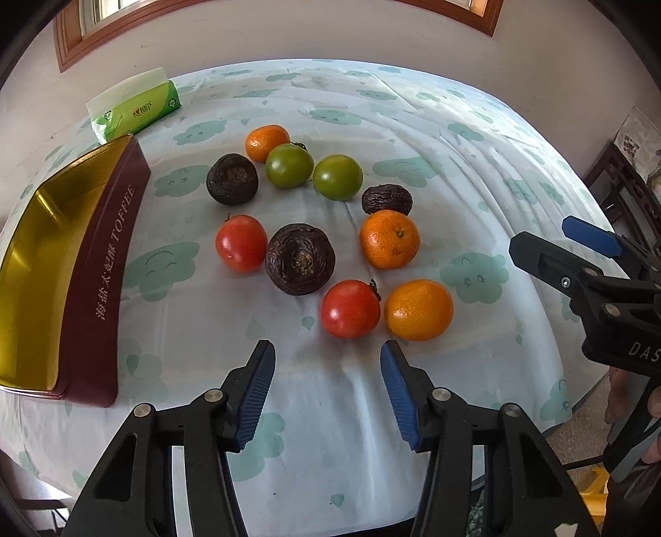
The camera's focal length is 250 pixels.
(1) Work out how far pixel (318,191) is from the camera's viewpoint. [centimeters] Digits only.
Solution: 18.1
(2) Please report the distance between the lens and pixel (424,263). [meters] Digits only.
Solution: 0.171
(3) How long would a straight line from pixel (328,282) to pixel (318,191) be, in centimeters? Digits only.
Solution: 7.2
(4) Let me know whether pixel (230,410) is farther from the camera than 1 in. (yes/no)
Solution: Yes
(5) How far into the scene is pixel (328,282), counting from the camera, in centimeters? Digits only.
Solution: 15.7
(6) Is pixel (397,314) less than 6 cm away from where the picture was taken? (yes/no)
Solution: No
